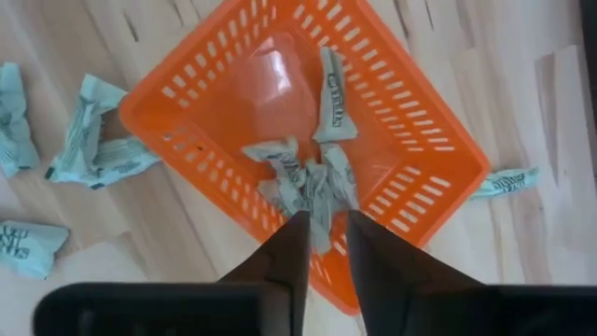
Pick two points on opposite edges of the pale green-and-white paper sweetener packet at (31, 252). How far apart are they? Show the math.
Physical size ≈ 3.0 cm
Edges: (28, 277), (35, 224)
Apparent size = √((35 - 28)² + (277 - 224)²) = 53 px
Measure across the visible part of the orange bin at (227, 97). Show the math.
Physical size ≈ 14.9 cm
Edges: (203, 23), (429, 237)
Apparent size = √((429 - 203)² + (237 - 23)²) = 311 px
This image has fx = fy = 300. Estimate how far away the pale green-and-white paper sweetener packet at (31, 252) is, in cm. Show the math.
Depth = focal length · physical size / apparent size = 300 · 3.0 / 53 = 17.0 cm
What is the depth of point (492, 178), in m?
0.22
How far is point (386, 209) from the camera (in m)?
0.19
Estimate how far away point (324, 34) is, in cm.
16.9
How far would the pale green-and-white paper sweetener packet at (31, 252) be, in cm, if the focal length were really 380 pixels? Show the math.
Depth = focal length · physical size / apparent size = 380 · 3.0 / 53 = 21.5 cm
